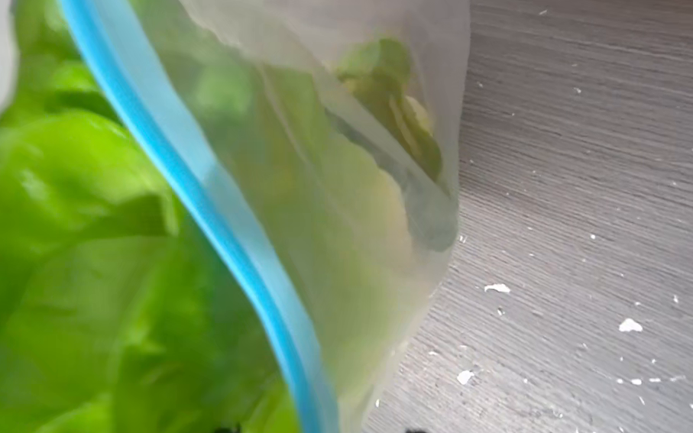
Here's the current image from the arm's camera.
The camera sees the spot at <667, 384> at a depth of 12 in.
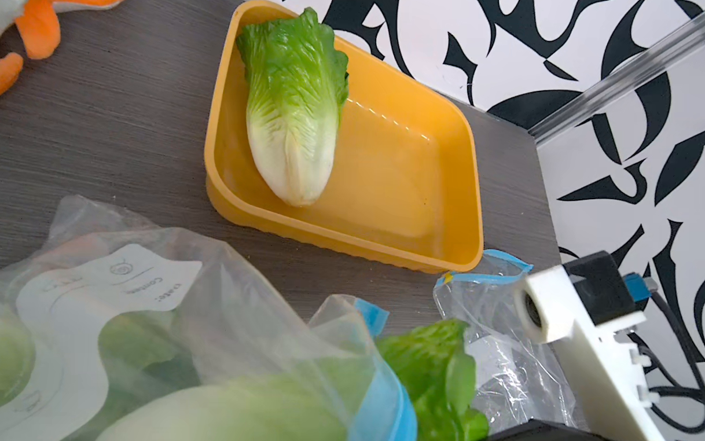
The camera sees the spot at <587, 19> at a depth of 25 in.
